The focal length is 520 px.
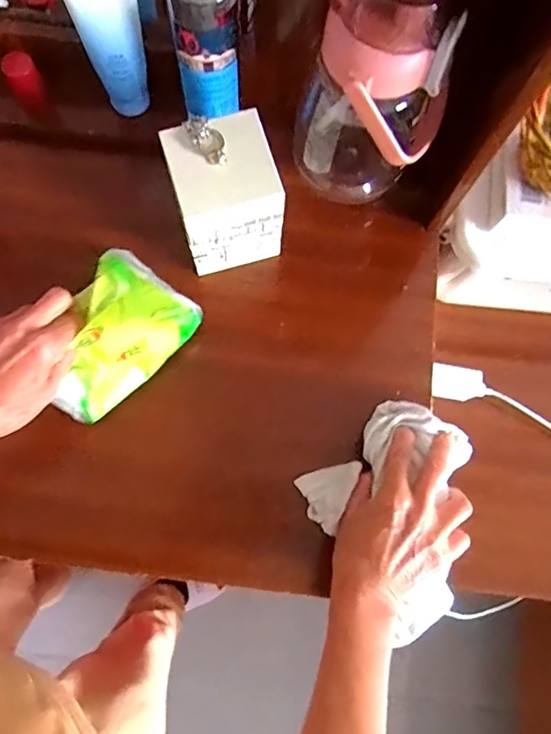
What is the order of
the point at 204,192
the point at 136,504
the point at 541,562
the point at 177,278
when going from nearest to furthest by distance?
the point at 204,192 → the point at 136,504 → the point at 177,278 → the point at 541,562

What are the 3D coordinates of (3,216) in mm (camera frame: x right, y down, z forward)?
(-263, -145, 501)

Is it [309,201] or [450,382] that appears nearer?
[309,201]

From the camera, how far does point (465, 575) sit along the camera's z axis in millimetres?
599

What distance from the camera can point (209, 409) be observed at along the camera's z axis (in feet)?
1.562

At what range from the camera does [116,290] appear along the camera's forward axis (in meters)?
0.413

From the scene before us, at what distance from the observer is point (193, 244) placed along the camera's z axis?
437 mm

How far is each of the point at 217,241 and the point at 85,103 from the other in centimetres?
23.9

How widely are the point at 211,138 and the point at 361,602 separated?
14.25 inches

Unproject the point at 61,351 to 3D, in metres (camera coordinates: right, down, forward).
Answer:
(-0.159, -0.011, 0.385)

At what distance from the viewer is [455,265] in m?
0.593

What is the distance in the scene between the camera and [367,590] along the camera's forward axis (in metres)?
0.370

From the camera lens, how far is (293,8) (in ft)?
1.730

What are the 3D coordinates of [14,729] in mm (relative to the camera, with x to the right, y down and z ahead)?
(-157, 218, 309)

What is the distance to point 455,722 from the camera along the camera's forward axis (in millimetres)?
1141

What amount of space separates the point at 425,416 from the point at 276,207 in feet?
0.707

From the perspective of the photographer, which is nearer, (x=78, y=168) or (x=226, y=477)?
(x=226, y=477)

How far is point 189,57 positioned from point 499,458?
53.8 cm

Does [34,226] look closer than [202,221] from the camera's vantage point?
No

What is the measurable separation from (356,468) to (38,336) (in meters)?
0.268

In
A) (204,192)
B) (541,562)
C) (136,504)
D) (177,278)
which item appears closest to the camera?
(204,192)

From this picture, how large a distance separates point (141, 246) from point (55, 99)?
180 millimetres

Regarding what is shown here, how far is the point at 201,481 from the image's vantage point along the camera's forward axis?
459 millimetres
